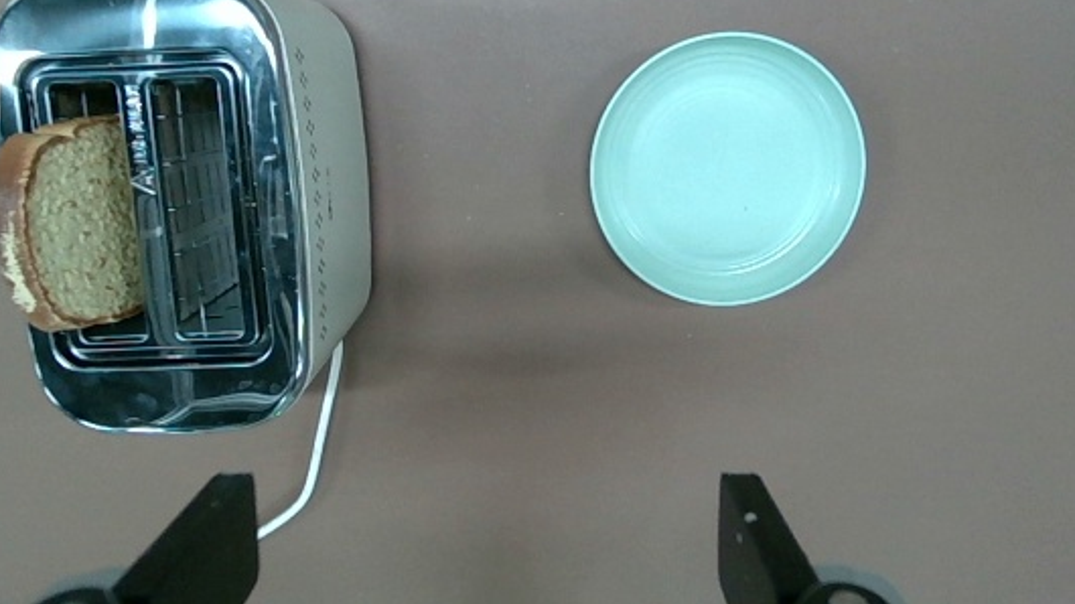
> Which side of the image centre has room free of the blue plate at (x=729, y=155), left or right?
left
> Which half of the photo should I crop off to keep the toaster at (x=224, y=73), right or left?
right
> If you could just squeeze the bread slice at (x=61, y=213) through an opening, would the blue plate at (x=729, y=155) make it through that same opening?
no
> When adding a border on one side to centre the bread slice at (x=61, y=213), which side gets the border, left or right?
left
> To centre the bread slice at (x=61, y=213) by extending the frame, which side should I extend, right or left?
left
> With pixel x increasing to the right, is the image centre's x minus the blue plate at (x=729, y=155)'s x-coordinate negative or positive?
negative
